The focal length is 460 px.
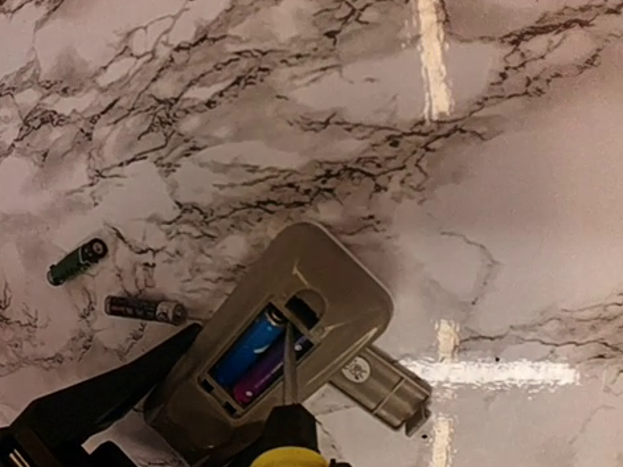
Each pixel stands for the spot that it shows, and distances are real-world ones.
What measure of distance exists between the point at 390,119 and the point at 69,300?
18.6 centimetres

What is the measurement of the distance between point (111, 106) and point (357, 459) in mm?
192

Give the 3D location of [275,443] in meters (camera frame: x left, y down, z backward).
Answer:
(0.007, 0.046, -0.093)

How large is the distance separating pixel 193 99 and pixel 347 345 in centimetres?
11.2

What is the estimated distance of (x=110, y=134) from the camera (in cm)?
19.0

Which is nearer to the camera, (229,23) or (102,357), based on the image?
(229,23)

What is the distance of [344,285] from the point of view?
14.9cm

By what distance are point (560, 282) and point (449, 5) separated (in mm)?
102

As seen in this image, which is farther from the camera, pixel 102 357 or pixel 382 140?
pixel 102 357

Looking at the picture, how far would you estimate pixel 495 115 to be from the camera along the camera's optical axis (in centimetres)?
14.2

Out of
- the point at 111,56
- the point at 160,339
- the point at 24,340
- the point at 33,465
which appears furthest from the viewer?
the point at 24,340

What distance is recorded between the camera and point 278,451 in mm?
88

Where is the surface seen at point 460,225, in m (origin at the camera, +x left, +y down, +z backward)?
(-0.052, -0.003, -0.153)

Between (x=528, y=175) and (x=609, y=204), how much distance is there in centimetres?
3.1

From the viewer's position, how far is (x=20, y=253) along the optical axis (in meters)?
0.227

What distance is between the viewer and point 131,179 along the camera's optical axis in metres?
0.191

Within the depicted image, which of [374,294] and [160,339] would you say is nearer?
[374,294]

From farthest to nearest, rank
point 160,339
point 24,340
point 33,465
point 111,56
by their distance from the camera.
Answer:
point 24,340
point 160,339
point 111,56
point 33,465

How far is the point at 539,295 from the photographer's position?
0.148m

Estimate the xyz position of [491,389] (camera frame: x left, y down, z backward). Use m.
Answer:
(-0.070, 0.059, -0.159)

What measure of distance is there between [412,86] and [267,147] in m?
0.058

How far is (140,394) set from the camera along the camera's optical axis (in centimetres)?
16.9

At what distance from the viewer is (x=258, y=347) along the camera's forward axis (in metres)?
0.160
